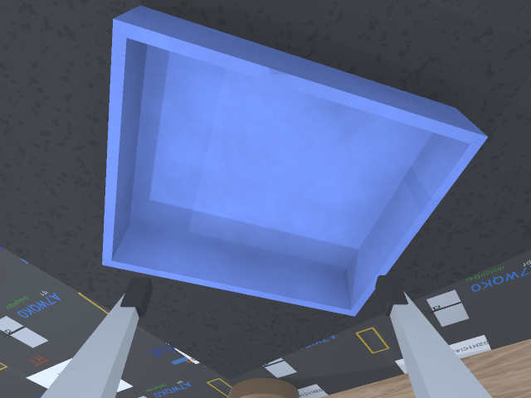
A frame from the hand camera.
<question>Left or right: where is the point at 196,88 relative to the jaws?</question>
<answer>left</answer>
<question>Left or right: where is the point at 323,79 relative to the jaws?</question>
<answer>Right.</answer>
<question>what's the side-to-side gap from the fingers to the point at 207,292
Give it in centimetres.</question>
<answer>Just about 5.3 centimetres to the left.</answer>
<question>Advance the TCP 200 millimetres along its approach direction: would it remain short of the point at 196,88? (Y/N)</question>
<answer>N.</answer>
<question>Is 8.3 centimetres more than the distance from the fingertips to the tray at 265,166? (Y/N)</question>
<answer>N.</answer>
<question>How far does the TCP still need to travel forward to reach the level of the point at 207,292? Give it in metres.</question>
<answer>Close to 0.115 metres.</answer>
